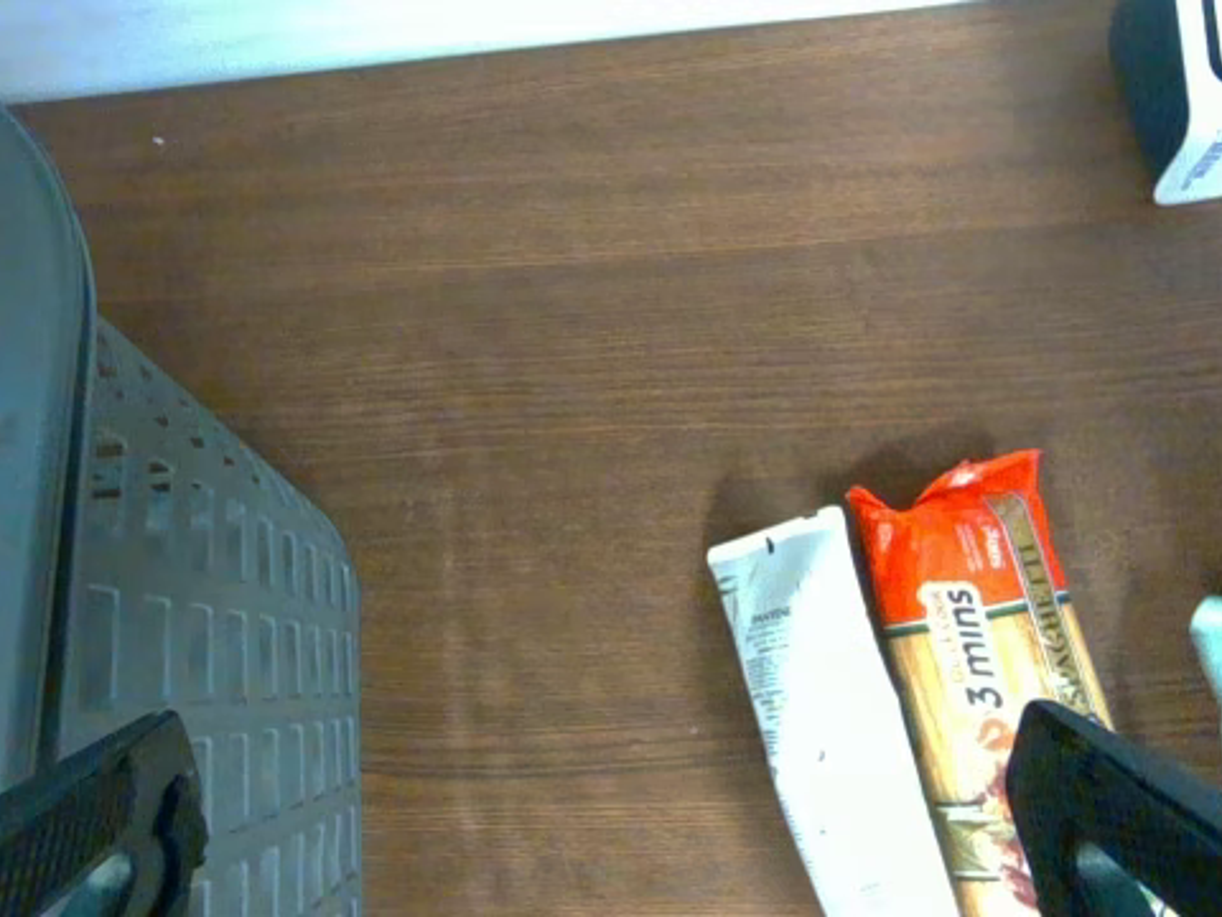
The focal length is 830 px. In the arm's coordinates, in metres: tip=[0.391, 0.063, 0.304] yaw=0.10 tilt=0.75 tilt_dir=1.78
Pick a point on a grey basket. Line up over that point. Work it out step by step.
Grey basket: at (72, 571)
Going straight down, the gripper lands at: (675, 717)
Gap right in the image ≈ -0.101 m
Gap up in the image ≈ 0.027 m
Image right, in the arm's axes = (cos(yaw), sin(yaw)) = (cos(0.10), sin(0.10)) = (0.995, 0.100)
Image up, in the arm's axes = (-sin(yaw), cos(yaw)) = (-0.100, 0.995)
Move = gap right × image right + gap up × image up = -0.101 × (0.995, 0.100) + 0.027 × (-0.100, 0.995) = (-0.103, 0.017) m
New position = tip + move = (0.391, 0.063) + (-0.103, 0.017) = (0.288, 0.080) m
Length of the move = √((-0.103)² + 0.017²) = 0.104 m
Lined up before moving (within 0.02 m)? 0.104 ≥ 0.02, so no
